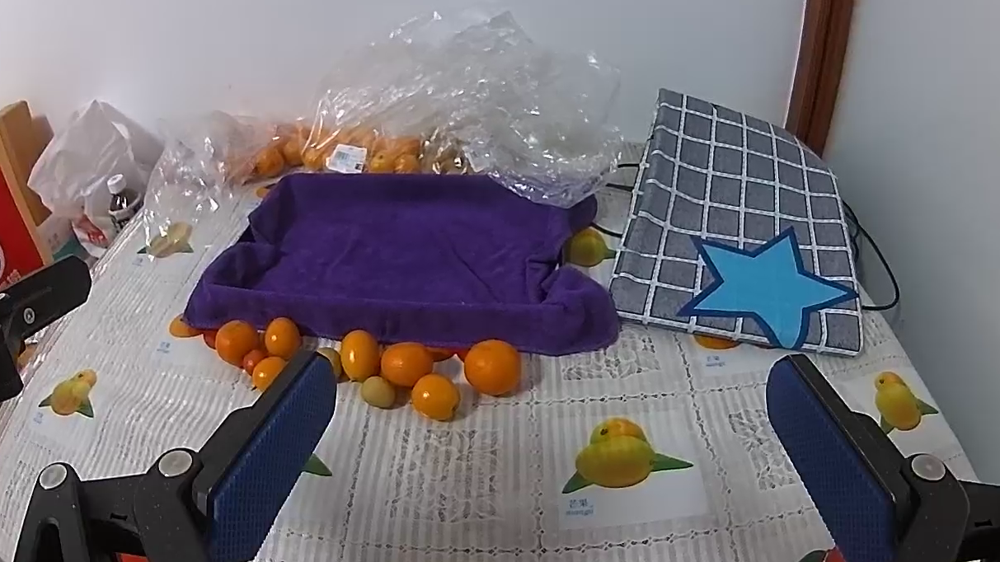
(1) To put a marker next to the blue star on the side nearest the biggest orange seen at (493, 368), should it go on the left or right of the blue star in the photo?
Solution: left
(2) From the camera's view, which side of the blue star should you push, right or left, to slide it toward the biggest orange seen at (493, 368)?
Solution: right
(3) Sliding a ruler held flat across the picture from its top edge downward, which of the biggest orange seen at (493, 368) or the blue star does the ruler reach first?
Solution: the blue star
